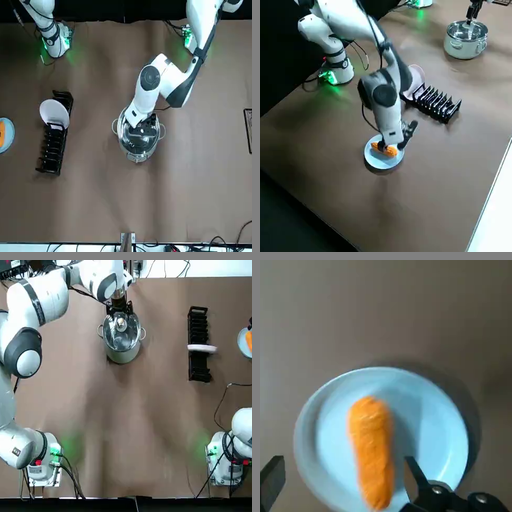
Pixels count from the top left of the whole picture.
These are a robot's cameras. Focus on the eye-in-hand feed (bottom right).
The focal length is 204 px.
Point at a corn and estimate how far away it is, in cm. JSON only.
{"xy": [373, 470], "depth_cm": 20.9}
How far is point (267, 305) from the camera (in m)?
0.228
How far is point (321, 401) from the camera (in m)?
0.240
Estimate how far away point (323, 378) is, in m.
0.238
